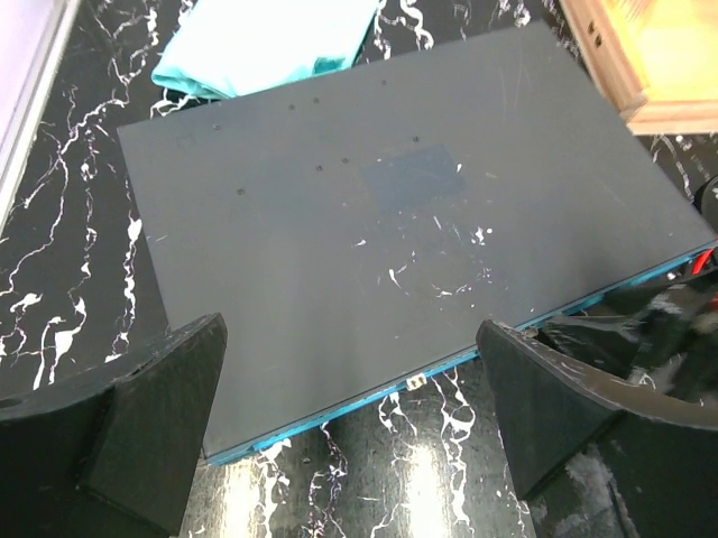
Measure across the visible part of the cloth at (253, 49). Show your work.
Real size ≈ 19.6 cm
Edges: (165, 49), (358, 49)
Apparent size = 358 - 165 = 193 px
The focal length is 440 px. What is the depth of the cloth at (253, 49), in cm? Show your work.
Distance from the camera = focal length * real size / apparent size = 440 * 19.6 / 193 = 44.7 cm
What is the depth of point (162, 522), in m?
0.100
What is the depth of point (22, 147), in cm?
41.0
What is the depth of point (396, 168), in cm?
37.3
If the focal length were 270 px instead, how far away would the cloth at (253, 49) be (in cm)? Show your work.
Distance from the camera = focal length * real size / apparent size = 270 * 19.6 / 193 = 27.4 cm
